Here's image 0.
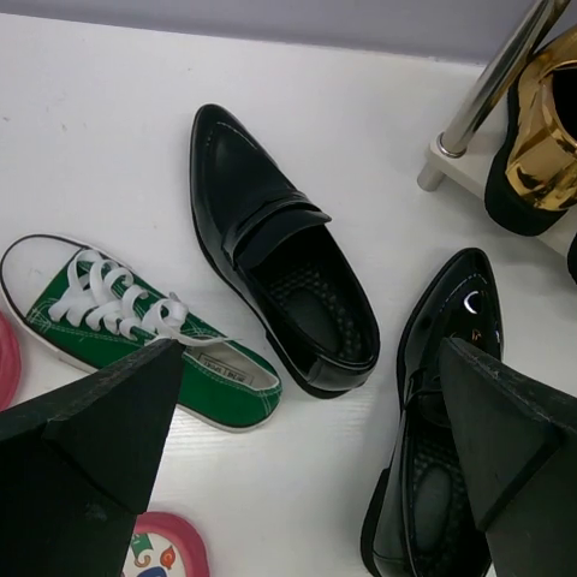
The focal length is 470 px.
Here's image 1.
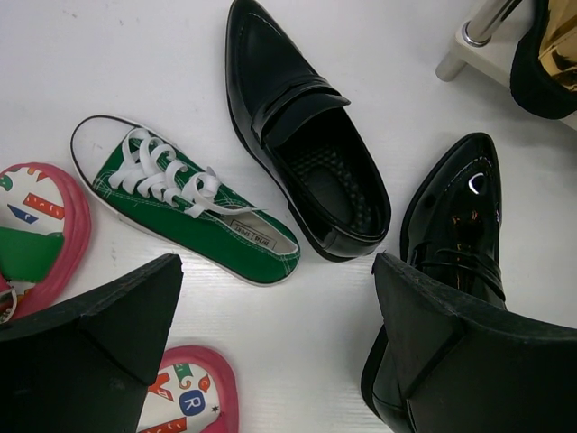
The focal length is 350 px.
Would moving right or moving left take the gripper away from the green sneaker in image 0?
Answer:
right
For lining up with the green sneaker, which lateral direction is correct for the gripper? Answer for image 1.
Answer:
left
